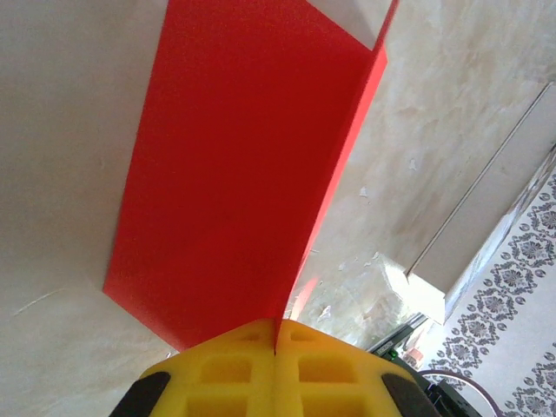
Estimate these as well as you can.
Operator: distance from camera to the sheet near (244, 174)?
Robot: Approx. 9.0 cm
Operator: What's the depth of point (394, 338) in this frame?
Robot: Approx. 46.5 cm
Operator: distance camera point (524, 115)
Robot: Approx. 36.4 cm
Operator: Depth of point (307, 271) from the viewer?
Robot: Approx. 18.6 cm
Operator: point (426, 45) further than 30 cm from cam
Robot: No
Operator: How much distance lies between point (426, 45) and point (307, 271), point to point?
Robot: Approx. 12.6 cm
